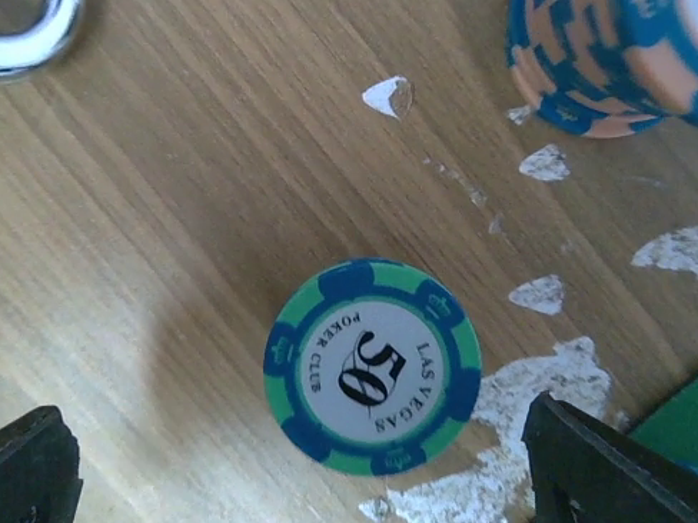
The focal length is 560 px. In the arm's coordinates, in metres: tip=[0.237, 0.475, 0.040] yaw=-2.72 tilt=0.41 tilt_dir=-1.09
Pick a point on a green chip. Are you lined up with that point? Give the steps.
Green chip: at (372, 366)
Going straight down, the gripper lands at: (303, 420)
Error right in the image: about 0.012 m
Error up in the image: about 0.010 m
Image right, in the arm's axes = (cos(yaw), sin(yaw)) = (cos(-2.72), sin(-2.72)) = (-0.912, -0.409)
Image up, in the arm's axes = (-sin(yaw), cos(yaw)) = (0.409, -0.912)
Move = error right * image right + error up * image up = 0.012 * (-0.912, -0.409) + 0.010 * (0.409, -0.912) = (-0.007, -0.014) m
New position = tip + move = (0.237, 0.475) + (-0.007, -0.014) = (0.230, 0.461) m
Length of the move = sqrt((-0.007)^2 + (-0.014)^2) = 0.016 m
Lined up (within 0.02 m)? 0.016 < 0.02, so yes
